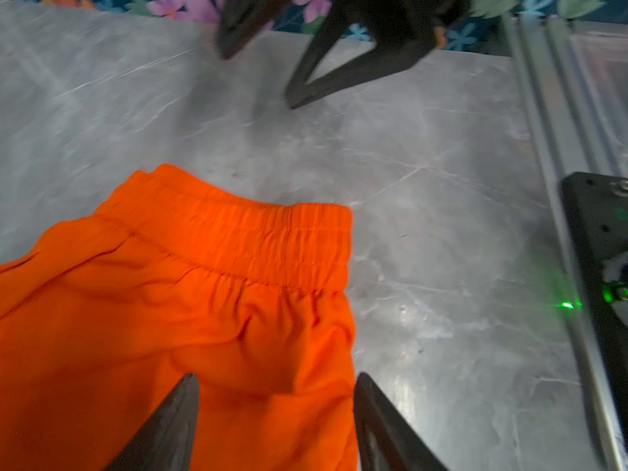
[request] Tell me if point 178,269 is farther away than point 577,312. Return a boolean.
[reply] False
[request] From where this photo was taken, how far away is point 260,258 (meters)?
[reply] 0.162 m.
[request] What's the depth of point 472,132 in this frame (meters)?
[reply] 0.276 m.
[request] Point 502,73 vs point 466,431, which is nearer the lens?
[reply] Point 466,431.
